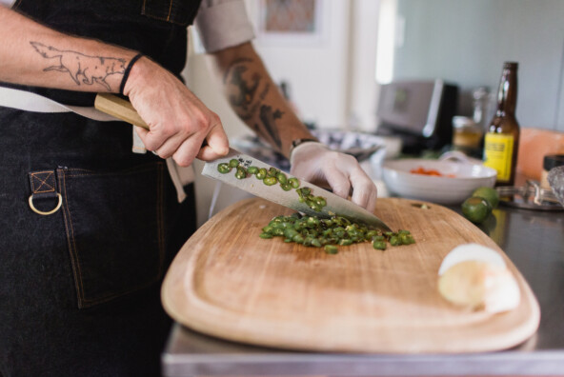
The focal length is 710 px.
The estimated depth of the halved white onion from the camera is 65.8 centimeters.
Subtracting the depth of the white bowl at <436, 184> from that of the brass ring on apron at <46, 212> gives -17.4 centimeters.
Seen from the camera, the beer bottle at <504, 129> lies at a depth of 109.1 centimeters.
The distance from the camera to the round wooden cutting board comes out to 70.6 centimeters.
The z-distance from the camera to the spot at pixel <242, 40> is 110.1 centimeters.
